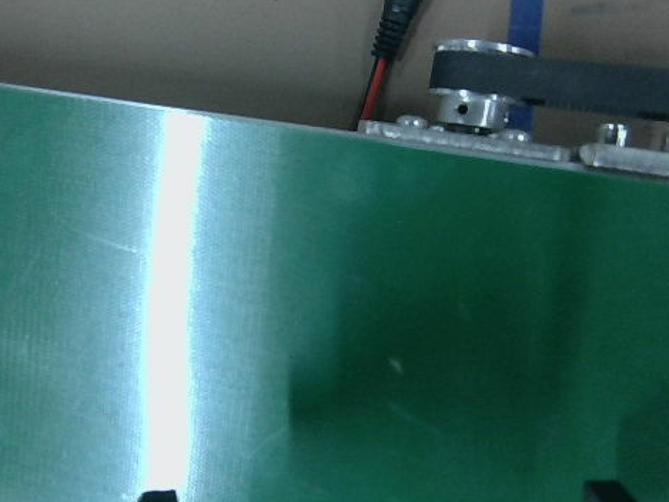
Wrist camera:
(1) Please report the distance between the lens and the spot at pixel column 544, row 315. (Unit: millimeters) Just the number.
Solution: 154
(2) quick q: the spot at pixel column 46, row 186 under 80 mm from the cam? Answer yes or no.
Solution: No.
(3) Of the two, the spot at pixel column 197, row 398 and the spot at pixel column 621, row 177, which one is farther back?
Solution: spot at pixel column 197, row 398
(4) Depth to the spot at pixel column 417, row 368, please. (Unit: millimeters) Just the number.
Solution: 163
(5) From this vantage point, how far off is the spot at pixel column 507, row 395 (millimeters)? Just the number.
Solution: 159
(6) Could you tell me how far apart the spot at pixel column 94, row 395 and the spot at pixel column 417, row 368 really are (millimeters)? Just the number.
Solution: 90
